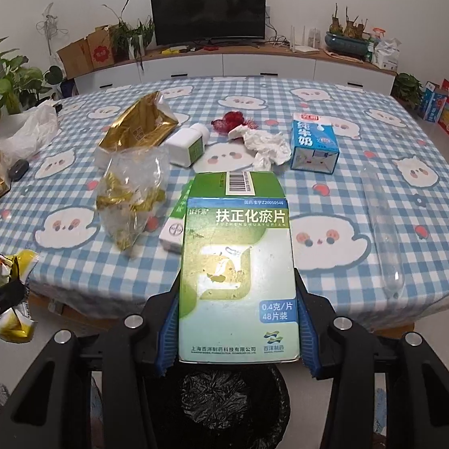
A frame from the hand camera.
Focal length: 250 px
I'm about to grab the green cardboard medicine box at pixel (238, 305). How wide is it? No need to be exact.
5 centimetres
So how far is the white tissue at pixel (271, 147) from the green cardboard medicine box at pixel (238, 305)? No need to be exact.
29 centimetres
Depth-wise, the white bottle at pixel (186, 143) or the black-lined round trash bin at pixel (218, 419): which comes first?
the white bottle
